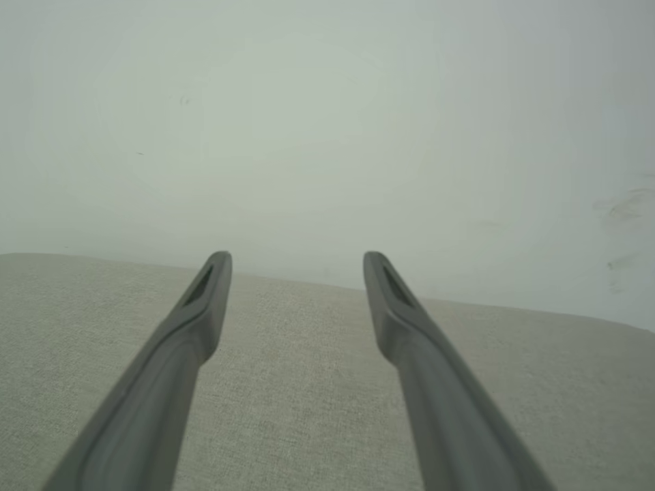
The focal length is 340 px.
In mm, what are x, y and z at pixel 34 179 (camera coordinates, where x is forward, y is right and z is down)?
(674, -664, -150)

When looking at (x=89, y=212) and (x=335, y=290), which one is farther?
(x=89, y=212)

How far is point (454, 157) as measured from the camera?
54.0cm

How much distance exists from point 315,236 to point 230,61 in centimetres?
33.3

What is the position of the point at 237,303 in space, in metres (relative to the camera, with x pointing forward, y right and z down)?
(0.407, -0.113, 0.073)

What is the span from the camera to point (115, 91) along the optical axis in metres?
0.58

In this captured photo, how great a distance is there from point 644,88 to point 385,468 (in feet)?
1.97

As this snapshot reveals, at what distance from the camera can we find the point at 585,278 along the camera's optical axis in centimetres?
57.4

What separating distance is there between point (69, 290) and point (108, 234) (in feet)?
1.05

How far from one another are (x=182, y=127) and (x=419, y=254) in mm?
487

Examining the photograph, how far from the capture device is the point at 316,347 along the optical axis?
0.34 metres

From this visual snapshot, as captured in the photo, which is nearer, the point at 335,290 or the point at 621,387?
the point at 621,387

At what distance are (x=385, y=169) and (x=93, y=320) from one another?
1.537ft

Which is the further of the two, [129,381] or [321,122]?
[321,122]

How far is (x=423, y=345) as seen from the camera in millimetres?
75

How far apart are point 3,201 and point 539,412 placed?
108.0 cm

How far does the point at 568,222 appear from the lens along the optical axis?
54.9 cm

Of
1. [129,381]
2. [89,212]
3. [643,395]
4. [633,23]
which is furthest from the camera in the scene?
[89,212]

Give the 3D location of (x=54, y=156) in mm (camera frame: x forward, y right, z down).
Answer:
(646, -587, -193)

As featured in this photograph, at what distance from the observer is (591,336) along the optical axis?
0.40 meters

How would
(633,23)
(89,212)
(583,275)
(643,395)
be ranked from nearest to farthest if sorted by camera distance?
(643,395)
(633,23)
(583,275)
(89,212)

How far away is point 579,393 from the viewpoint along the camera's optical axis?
1.009 ft

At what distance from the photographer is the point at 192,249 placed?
66.7 centimetres
